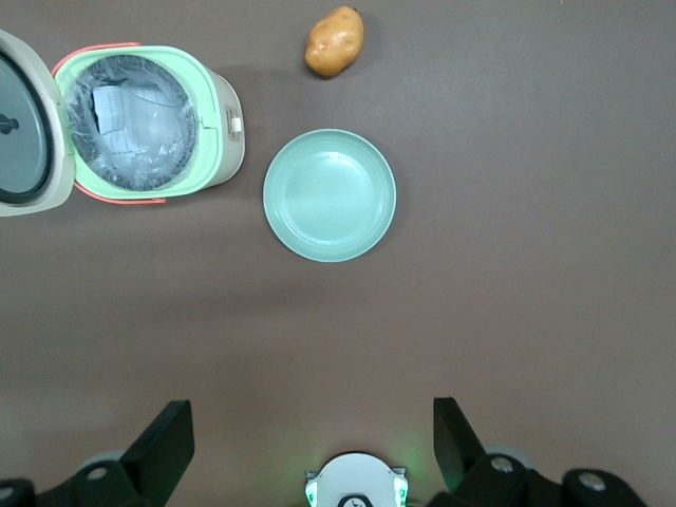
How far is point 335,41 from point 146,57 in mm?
233

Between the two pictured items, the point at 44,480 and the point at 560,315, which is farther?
the point at 44,480

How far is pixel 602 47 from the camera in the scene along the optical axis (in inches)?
22.46

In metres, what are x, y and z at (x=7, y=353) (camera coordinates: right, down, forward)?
(-0.588, 0.174, 0.708)

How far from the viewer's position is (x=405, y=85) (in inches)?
23.21

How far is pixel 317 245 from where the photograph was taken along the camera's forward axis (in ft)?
2.10

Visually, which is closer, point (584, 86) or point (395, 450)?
point (584, 86)

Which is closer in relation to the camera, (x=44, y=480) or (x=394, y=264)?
(x=394, y=264)

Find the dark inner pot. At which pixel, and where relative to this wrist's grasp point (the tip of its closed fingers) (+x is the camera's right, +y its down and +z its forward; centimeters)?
(133,121), offset (-21.6, -19.6, 28.0)

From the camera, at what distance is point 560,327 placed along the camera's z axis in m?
0.67

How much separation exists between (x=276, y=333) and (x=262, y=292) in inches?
2.97

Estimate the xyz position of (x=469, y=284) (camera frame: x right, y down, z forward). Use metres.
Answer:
(0.205, 0.049, 0.657)

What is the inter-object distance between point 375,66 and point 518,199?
0.961 feet

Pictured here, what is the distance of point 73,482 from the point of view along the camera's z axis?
9.2 centimetres

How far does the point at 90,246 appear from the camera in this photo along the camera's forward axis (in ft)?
2.16

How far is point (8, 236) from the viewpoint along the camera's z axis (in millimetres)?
658

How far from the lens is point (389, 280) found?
2.162 ft

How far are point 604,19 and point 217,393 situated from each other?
2.739 feet
